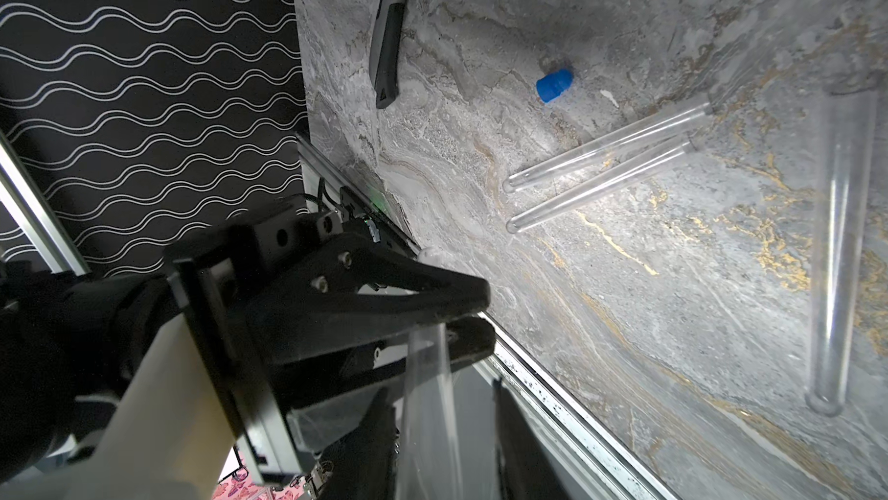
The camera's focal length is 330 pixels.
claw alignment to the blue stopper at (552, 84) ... Right: 7 cm, then up: 7 cm.
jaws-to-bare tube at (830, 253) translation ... Right: 18 cm, then up: 0 cm, then forward: 7 cm.
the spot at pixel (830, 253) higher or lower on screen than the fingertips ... Higher.
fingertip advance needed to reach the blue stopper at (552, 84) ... 18 cm.
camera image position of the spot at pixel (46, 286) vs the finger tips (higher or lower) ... Higher.
